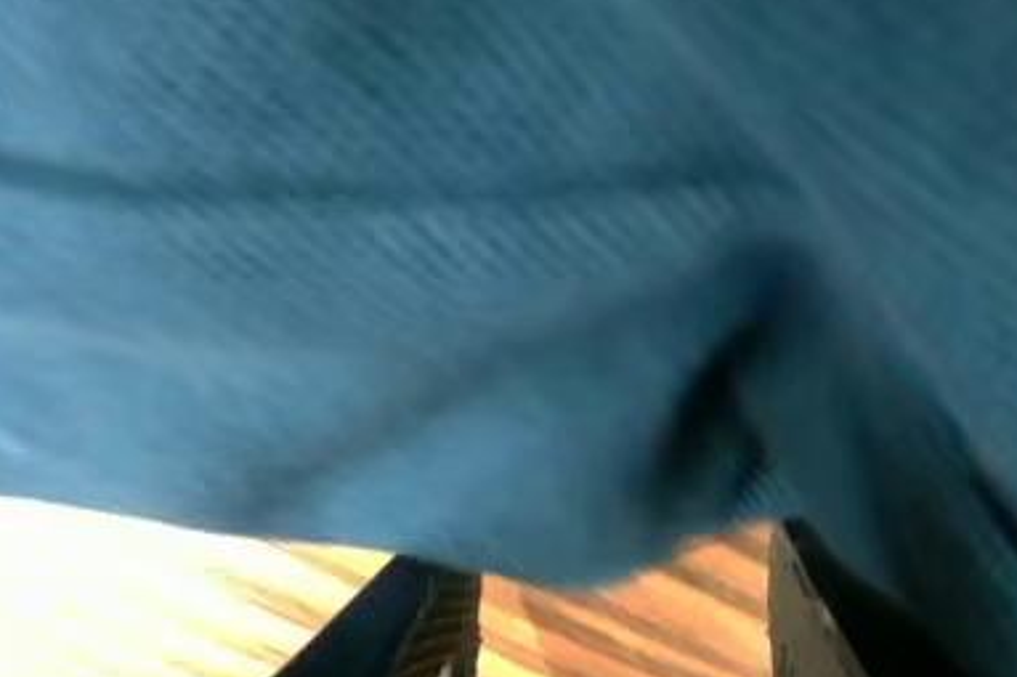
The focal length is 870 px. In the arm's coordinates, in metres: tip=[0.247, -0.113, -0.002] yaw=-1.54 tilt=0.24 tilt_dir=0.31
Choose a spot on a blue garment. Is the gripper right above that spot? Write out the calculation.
Blue garment: pixel (513, 171)
Spot straight below the gripper: (625, 528)
Error right in the picture ≈ -0.012 m
Error up in the picture ≈ 0.042 m
Picture right, in the arm's axes = (cos(yaw), sin(yaw)) = (cos(-1.54), sin(-1.54)) = (0.031, -1.000)
Picture up, in the arm's axes = (-sin(yaw), cos(yaw)) = (1.000, 0.031)
Move = error right × picture right + error up × picture up = -0.012 × (0.031, -1.000) + 0.042 × (1.000, 0.031) = (0.042, 0.013) m
Goal = tip + move = (0.247, -0.113) + (0.042, 0.013) = (0.289, -0.100) m
Distance to move = √(0.042² + 0.013²) = 0.044 m
Lined up (within 0.02 m)? 0.044 ≥ 0.02, so no
